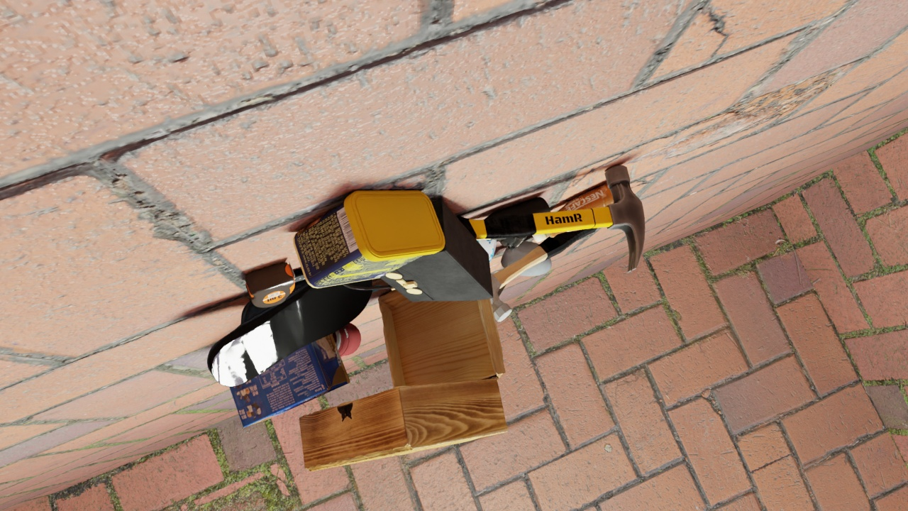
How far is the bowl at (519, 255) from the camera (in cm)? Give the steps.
Edge pixels: (501, 260), (551, 260)
Physical size parallel to the image plane ≈ 10.5 cm
Apparent size = 551 - 501 = 50 px
Focal length ≈ 650 px
Distance = focal length × physical size / apparent size = 650 × 10.5 / 50 = 136.5 cm
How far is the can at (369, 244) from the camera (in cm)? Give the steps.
Edge pixels: (301, 266), (434, 208)
Physical size parallel to the image plane ≈ 16.3 cm
Apparent size = √((434 - 301)² + (266 - 208)²) = 145 px
Distance = focal length × physical size / apparent size = 650 × 16.3 / 145 = 73.1 cm
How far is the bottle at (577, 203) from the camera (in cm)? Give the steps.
Edge pixels: (532, 236), (610, 191)
Physical size parallel to the image plane ≈ 16.2 cm
Apparent size = √((610 - 532)² + (236 - 191)²) = 90 px
Distance = focal length × physical size / apparent size = 650 × 16.2 / 90 = 117.0 cm
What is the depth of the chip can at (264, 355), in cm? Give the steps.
Edge pixels: (215, 372), (335, 337)
Physical size parallel to the image plane ≈ 23.6 cm
Apparent size = √((335 - 215)² + (372 - 337)²) = 125 px
Distance = focal length × physical size / apparent size = 650 × 23.6 / 125 = 122.7 cm
